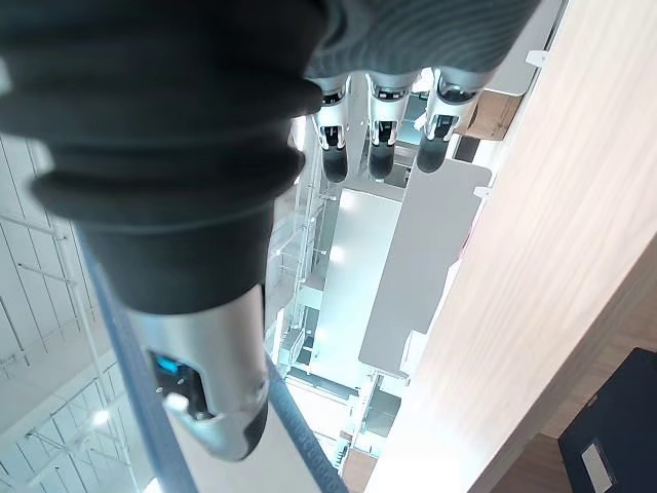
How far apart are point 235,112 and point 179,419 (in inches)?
2.71

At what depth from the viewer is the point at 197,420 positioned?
76 millimetres

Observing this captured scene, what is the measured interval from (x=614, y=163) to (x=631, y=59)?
56mm

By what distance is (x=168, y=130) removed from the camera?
1.82 inches

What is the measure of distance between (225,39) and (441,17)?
5.1cm

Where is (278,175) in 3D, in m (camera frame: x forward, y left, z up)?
(0.059, 0.006, 0.016)

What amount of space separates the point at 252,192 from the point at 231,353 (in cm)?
3.7

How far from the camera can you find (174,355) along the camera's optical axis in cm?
6.8

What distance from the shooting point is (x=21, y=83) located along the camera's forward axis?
44mm

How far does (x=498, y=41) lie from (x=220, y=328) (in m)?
0.093

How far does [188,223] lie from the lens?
0.053 metres

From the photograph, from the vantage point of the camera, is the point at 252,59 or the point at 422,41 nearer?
the point at 252,59

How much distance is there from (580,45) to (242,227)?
28.7cm

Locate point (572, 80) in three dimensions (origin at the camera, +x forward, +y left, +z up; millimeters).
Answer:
(220, -177, 124)

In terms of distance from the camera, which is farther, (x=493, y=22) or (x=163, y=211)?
(x=493, y=22)

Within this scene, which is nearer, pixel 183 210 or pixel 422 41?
pixel 183 210

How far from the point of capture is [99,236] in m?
0.055

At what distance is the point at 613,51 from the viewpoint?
0.580 ft

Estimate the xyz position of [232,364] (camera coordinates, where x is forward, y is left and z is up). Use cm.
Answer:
(7.3, 1.8, -2.3)

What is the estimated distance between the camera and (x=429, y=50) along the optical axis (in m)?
0.078

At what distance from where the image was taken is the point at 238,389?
7.7 centimetres
